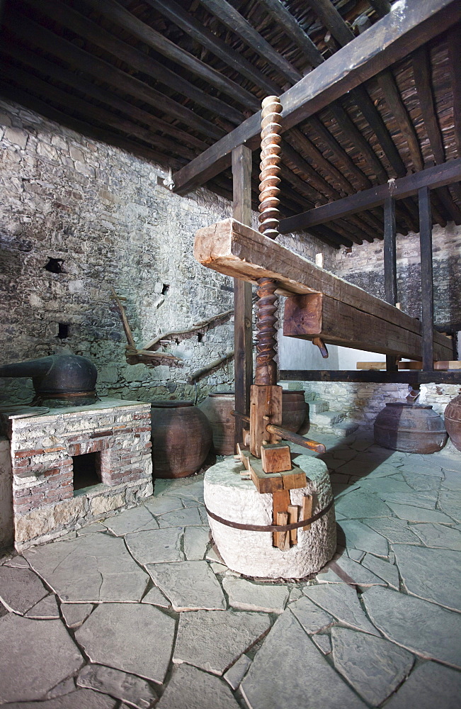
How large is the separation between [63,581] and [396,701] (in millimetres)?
1910

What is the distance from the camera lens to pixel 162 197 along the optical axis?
5.53 m

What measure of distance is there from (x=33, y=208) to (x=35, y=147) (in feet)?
2.58

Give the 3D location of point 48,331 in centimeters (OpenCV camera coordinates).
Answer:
(-238, -30, 425)

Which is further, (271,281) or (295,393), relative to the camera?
(295,393)

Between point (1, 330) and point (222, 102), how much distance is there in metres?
3.81

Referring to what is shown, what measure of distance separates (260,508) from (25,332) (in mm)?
3646

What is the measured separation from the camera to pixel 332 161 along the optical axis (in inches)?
199

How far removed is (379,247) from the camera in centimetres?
924

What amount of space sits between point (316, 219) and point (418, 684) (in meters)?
5.97

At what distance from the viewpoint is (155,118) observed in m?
4.31

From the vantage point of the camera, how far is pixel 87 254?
4.63 meters

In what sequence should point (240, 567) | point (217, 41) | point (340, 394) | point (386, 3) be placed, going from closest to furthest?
1. point (240, 567)
2. point (386, 3)
3. point (217, 41)
4. point (340, 394)

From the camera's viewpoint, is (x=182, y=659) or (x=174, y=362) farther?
(x=174, y=362)

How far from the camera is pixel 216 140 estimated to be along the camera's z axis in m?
4.72

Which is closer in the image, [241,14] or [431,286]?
[241,14]

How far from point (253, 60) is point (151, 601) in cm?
491

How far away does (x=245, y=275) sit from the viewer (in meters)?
2.15

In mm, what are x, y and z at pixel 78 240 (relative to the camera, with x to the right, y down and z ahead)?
(-2128, -1596, 4555)

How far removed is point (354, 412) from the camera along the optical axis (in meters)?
6.94

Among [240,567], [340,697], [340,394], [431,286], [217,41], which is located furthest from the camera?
[340,394]

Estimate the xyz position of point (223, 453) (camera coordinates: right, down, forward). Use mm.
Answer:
(-100, 1393, 4574)

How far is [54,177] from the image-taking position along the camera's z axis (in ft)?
14.3
